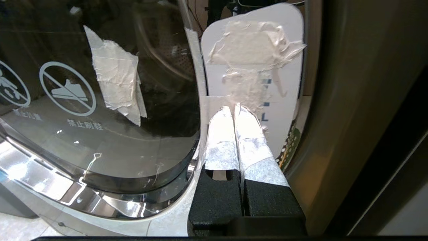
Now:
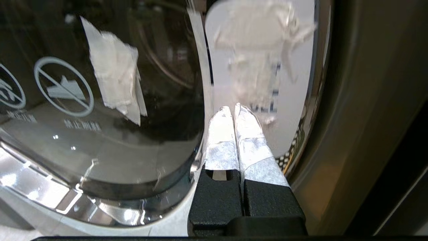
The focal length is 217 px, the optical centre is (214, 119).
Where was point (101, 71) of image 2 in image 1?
[103, 75]
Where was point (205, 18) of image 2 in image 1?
[199, 35]
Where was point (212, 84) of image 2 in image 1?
[207, 95]
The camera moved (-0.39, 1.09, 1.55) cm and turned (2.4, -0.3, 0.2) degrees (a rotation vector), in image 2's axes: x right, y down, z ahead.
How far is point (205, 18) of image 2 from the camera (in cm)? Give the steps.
In image 1: (199, 35)
Lens distortion: small
With the camera's turn undone = (199, 35) rotated by (-2.4, 0.3, -0.2) degrees = (200, 45)
Disparity in y = 45 - 18 = 27 px
Pixels from centre = 45 - 119 = -74 px
Depth = (focal length · move down - pixels from centre · move ahead) / disparity = (217 · 1.09 - (-74) · 1.55) / 27 = (236.53 - (-114.7)) / 27 = 351.23 / 27 = 13.0 cm
